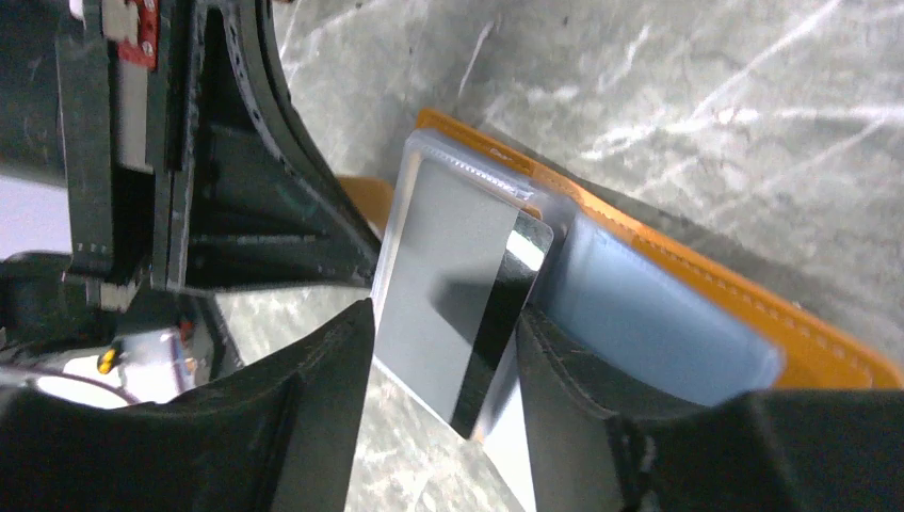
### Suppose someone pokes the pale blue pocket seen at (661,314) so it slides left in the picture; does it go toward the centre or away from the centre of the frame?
Toward the centre

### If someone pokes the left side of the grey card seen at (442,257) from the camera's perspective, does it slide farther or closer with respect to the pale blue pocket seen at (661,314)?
Closer

